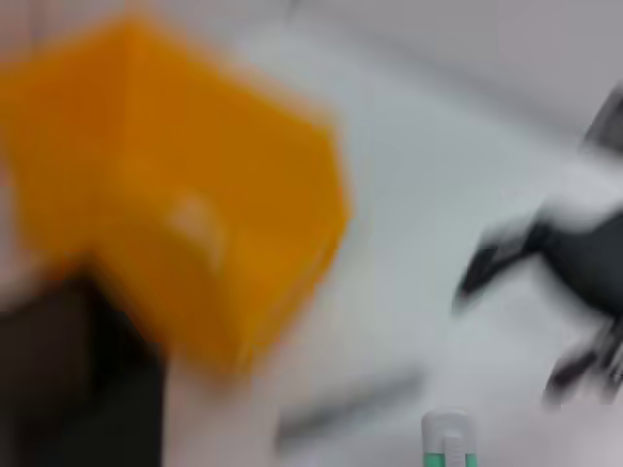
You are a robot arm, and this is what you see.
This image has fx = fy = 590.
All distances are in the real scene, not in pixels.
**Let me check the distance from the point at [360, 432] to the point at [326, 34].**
498 mm.

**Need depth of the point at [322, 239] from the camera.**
397 mm.

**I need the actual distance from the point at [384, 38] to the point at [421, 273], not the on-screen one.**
372 mm.

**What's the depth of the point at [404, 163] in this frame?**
570 mm.

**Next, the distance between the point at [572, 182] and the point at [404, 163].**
176 mm.

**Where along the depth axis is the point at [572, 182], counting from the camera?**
600 mm.

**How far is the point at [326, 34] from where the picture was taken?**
712 mm.

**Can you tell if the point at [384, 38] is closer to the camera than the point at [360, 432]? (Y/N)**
N.

